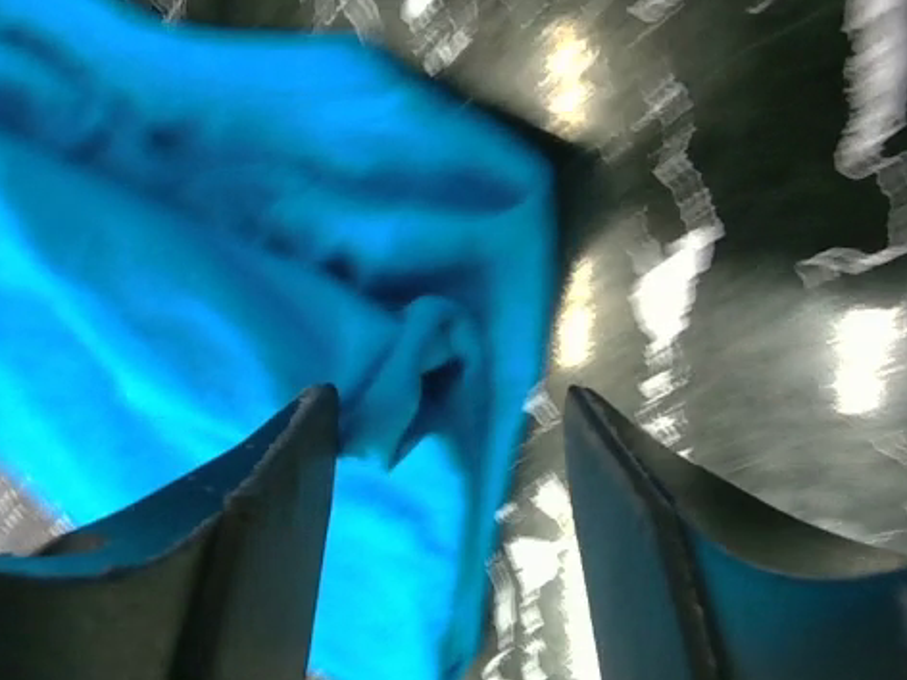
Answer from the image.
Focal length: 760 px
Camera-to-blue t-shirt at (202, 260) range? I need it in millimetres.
176 mm

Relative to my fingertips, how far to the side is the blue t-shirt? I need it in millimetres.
58 mm left

